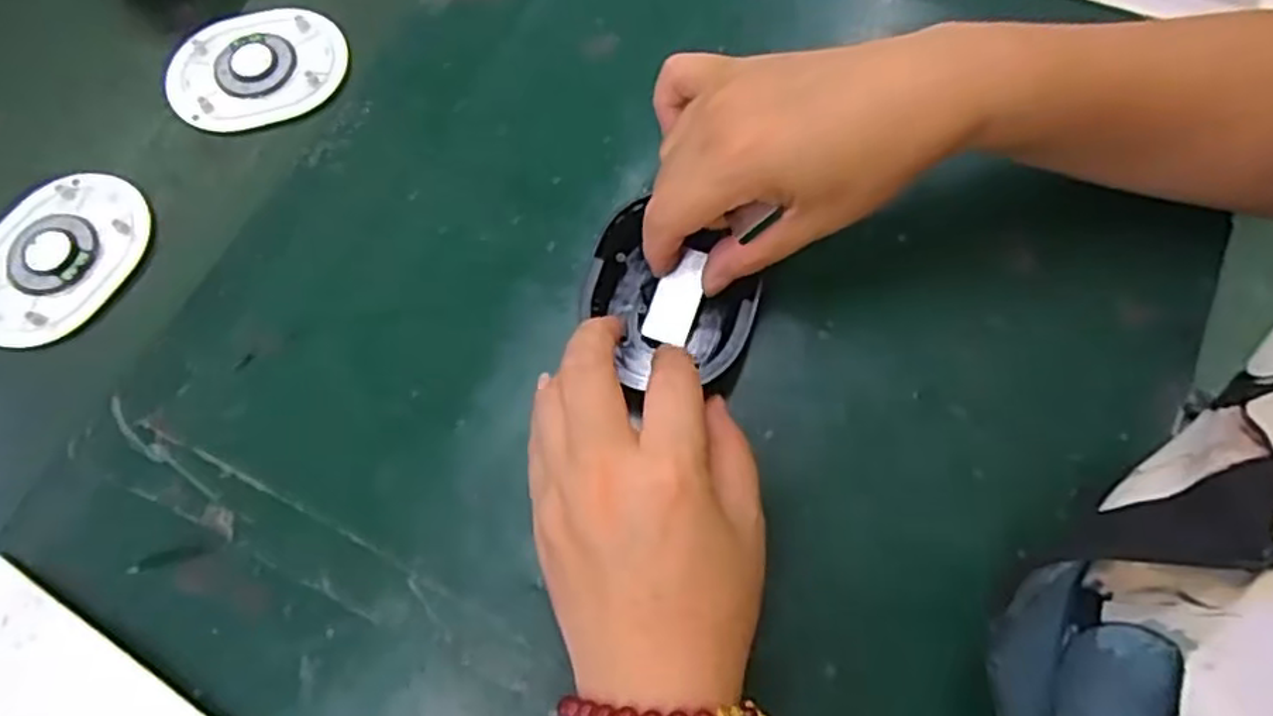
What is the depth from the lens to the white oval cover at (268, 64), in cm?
42.4
